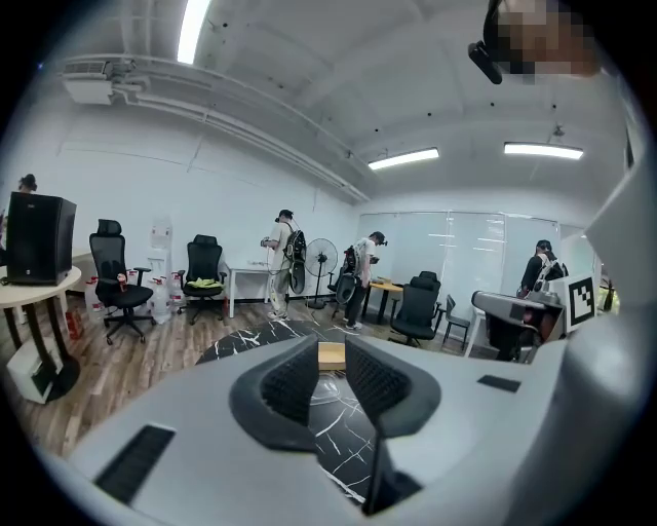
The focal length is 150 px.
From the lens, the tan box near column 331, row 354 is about 1.8 feet away.
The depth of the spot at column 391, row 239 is 10.8 feet.
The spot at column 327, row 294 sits 12.4 feet from the camera.
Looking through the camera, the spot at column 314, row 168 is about 8.5 feet away.
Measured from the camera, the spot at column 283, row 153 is 7.1 feet away.
